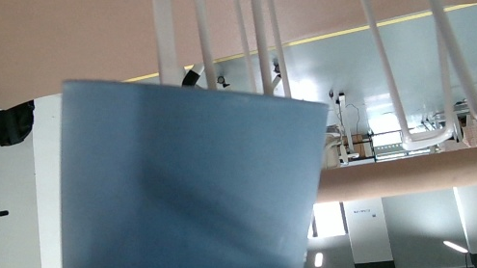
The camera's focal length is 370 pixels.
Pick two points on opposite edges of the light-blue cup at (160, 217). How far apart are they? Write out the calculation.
True size ≈ 6.4 cm
Edge pixels: (62, 217), (309, 217)
Size in the image = 309 - 62 = 247 px
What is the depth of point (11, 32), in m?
0.33
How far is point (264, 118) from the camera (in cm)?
8.3
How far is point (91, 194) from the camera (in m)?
0.09
